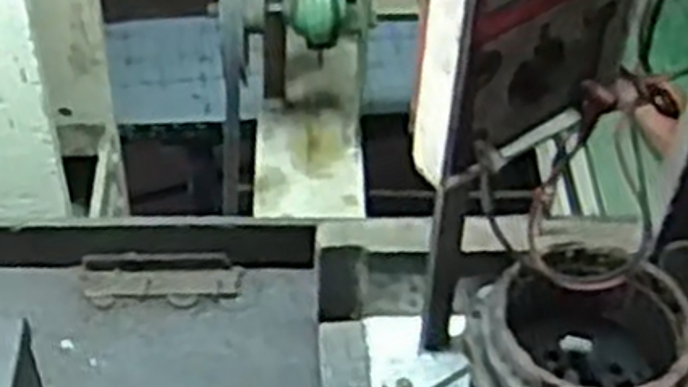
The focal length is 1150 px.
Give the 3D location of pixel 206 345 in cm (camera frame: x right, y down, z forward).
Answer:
(-10.5, 11.6, 87.1)

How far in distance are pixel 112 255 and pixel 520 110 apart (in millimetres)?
405

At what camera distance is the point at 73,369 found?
2.804 ft

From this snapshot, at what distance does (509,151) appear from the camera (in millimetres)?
633

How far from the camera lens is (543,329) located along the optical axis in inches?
31.60

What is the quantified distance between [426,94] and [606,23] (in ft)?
0.355

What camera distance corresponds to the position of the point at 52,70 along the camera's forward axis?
1.287m

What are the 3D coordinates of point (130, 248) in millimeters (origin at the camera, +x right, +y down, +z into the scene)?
(-169, 44, 896)

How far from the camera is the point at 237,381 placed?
849mm

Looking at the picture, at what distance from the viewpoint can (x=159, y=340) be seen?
87.5 cm

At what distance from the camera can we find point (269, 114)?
1146mm

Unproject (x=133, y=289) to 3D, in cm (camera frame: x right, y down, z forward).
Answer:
(-16.6, 7.5, 89.5)

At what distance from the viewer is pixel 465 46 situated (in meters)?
0.536

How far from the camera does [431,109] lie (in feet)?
1.886
